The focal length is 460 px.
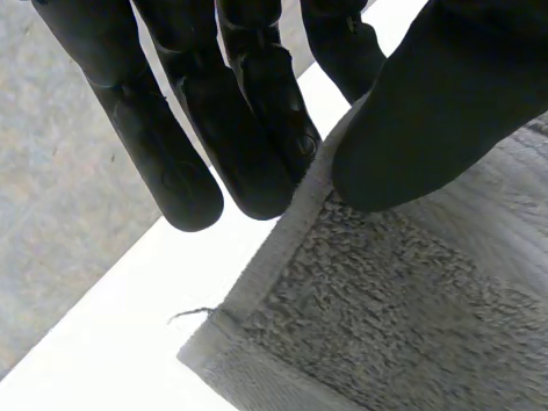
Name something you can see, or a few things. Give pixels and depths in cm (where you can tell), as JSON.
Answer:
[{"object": "towel", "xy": [498, 338]}, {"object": "floor", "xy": [11, 199], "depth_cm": 55.9}]

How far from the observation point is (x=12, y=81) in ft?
1.76

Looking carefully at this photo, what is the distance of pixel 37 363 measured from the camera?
567 millimetres

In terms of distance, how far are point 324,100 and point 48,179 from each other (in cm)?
35.6

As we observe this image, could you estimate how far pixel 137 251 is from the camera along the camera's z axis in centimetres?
61.7

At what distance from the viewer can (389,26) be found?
64.7 cm

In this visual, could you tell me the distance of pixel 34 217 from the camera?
0.57 m

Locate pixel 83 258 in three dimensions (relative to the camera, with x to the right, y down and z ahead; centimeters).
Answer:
(-24.7, 6.9, 61.1)

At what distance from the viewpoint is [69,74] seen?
562 mm

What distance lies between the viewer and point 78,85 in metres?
0.57

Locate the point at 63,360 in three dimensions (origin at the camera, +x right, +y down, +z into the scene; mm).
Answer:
(-244, 181, 542)

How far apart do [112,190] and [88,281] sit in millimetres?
125

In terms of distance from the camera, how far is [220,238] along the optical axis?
52.8 centimetres

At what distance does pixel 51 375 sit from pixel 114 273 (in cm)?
14.0

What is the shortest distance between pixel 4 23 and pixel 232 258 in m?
0.35
